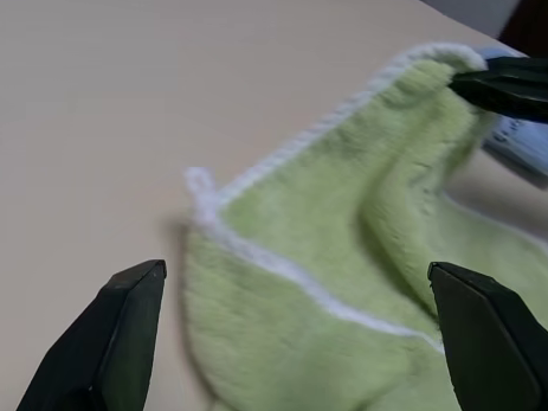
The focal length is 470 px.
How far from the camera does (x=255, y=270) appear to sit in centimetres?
22.4

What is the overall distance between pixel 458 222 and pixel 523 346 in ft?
0.962

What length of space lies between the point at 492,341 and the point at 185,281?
0.166 meters

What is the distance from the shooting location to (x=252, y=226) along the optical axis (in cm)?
27.3

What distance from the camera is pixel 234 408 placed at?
0.202 meters

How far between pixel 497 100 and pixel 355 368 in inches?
6.86

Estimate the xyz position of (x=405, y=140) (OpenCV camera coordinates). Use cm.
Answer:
(8.1, -4.0, 29.5)

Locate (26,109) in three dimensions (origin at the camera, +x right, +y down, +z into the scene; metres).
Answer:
(-0.179, -0.069, 0.331)

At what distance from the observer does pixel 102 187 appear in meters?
0.294

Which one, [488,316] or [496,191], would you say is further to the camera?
[496,191]

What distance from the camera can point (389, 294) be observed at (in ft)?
0.921

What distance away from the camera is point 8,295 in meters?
0.225

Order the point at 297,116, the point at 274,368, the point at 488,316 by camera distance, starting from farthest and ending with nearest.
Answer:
1. the point at 297,116
2. the point at 274,368
3. the point at 488,316

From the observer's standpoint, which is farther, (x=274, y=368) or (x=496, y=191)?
(x=496, y=191)

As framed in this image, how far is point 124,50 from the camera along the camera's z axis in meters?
0.426

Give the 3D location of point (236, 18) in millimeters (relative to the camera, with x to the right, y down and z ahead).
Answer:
(-43, -212, 537)

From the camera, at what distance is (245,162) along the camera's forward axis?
35.1 cm

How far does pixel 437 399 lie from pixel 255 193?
14.8cm

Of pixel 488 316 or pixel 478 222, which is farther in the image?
pixel 478 222

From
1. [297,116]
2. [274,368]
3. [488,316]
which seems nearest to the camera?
[488,316]

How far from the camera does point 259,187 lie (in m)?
0.284

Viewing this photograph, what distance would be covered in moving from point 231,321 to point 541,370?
0.527 feet

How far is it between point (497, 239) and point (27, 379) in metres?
0.328
